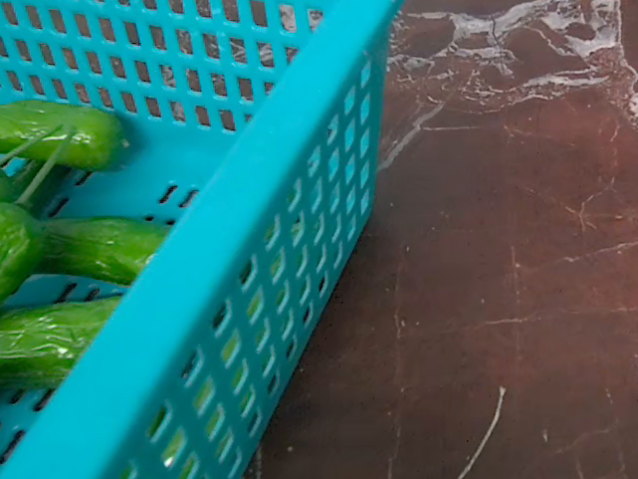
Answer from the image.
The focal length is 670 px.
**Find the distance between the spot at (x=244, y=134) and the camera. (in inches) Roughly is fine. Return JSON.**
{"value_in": 6}

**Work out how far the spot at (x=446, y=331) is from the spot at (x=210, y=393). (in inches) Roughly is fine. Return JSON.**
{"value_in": 3}

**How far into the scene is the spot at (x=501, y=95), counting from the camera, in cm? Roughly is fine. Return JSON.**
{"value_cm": 28}

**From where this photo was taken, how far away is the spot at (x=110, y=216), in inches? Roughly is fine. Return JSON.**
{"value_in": 11}

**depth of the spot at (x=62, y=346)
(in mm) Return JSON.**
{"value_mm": 228}

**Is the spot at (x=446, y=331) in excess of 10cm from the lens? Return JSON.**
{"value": true}

